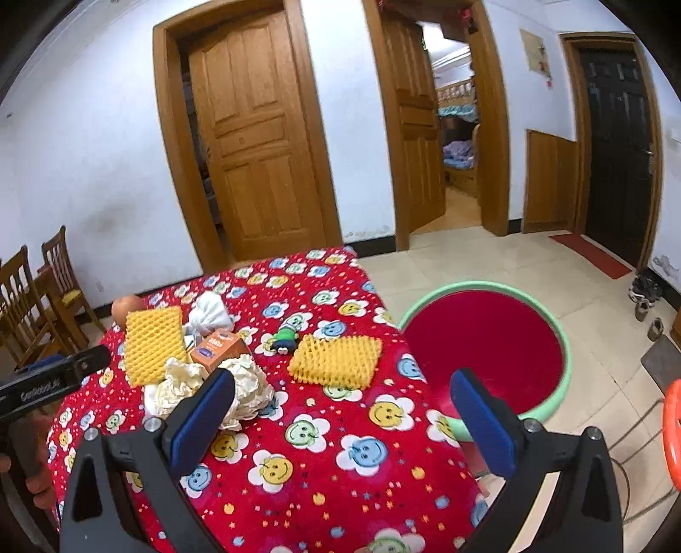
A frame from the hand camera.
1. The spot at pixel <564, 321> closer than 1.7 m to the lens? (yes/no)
Yes
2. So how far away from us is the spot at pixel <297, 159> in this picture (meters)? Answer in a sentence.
The spot at pixel <297, 159> lies at roughly 1.52 m from the camera.
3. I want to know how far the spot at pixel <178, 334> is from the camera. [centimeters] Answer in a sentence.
The range from the camera to the spot at pixel <178, 334> is 25 cm.
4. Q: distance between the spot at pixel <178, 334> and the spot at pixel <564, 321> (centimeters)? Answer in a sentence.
The spot at pixel <564, 321> lies at a distance from the spot at pixel <178, 334> of about 143 cm.
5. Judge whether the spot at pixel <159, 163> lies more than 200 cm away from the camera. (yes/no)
No
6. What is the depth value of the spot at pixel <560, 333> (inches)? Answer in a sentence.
From where the picture was taken, the spot at pixel <560, 333> is about 9 in away.
